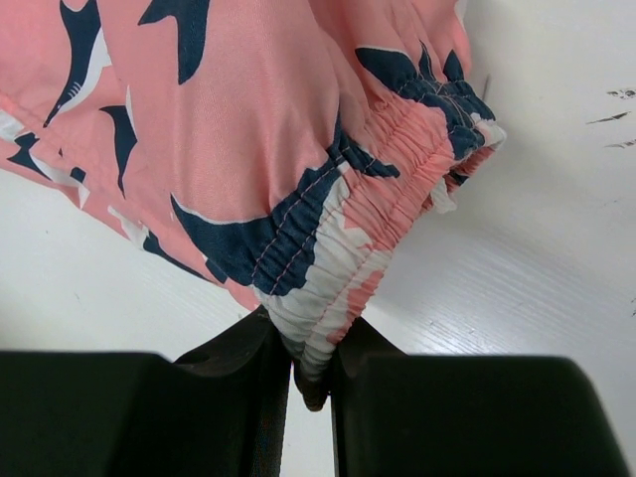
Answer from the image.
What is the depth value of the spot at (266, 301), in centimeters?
9.3cm.
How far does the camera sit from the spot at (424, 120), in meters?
0.104m.
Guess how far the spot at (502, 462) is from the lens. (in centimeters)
2.9cm.
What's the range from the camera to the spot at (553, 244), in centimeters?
19.8cm.
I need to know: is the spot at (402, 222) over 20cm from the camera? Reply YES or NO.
NO.
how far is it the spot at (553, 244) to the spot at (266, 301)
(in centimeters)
16.7cm.
